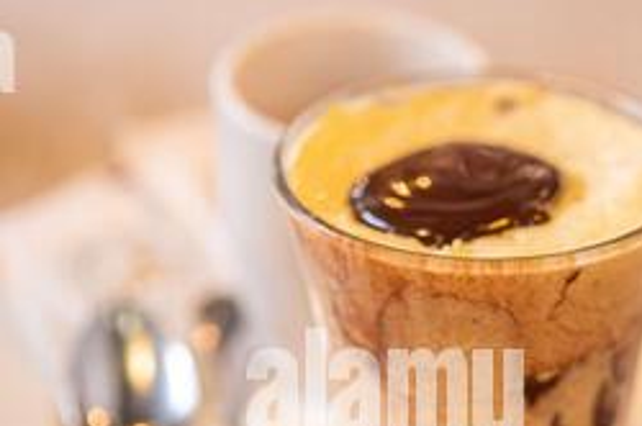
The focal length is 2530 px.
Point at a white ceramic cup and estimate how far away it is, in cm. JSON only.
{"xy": [276, 101], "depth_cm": 54.1}
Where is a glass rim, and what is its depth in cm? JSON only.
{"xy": [514, 75], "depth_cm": 48.4}
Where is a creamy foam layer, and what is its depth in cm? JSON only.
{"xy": [494, 116], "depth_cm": 47.5}
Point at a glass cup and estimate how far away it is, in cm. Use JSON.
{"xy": [566, 393], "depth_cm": 44.5}
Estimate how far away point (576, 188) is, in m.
0.45
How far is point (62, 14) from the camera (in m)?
0.66
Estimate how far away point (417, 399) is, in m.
0.44
